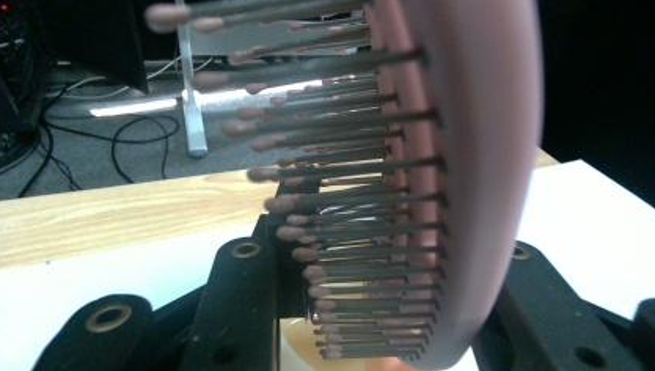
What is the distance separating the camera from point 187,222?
1.001 feet

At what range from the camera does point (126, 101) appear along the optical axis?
152.8cm

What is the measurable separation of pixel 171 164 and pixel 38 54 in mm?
814

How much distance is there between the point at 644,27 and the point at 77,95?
197.3 cm

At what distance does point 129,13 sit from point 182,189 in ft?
3.96

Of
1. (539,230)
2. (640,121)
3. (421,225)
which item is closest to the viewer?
(421,225)

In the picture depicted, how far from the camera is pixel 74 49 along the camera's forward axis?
148.4cm

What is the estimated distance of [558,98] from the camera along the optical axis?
38.05 inches

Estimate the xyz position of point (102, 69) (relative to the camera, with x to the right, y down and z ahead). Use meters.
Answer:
(-0.972, -0.500, 1.470)

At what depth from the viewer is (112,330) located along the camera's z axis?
5.6 centimetres

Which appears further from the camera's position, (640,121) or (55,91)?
(55,91)

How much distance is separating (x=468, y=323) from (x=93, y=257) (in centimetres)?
27.0

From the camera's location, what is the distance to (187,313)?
6.8 cm

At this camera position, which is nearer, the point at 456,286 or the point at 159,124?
the point at 456,286

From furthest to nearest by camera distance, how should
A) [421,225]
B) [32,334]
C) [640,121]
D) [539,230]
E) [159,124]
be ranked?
[159,124]
[640,121]
[539,230]
[32,334]
[421,225]

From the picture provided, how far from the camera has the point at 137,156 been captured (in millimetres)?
1275

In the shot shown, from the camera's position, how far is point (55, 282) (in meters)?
0.23

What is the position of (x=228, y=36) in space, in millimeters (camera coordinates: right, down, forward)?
(-421, -634, 1451)

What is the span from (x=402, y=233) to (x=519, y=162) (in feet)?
0.07

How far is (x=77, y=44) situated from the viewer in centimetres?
145.1

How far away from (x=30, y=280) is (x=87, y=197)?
0.341ft

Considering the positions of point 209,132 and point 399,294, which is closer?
point 399,294

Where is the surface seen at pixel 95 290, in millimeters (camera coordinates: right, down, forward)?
(-157, 70, 228)
